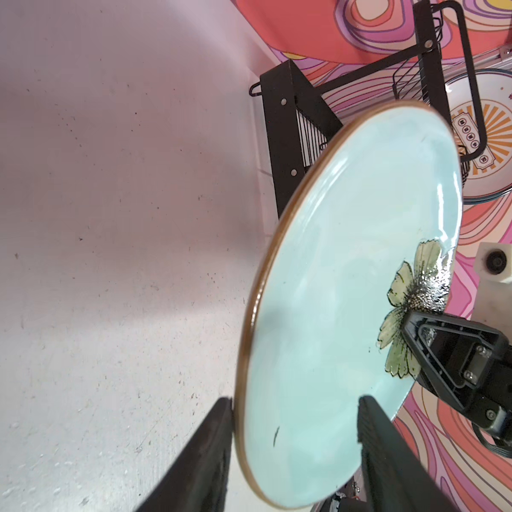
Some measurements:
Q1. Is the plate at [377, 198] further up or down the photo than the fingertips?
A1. Up

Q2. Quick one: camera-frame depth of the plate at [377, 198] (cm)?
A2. Approximately 13.2 centimetres

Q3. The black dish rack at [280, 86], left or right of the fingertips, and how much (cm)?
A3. Left: 1.9 centimetres

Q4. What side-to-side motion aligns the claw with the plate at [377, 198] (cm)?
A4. Right: 3.8 centimetres

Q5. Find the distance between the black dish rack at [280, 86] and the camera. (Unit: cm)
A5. Approximately 39.6 centimetres

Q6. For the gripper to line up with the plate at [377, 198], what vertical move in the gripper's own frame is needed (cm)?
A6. Up: 4.9 centimetres

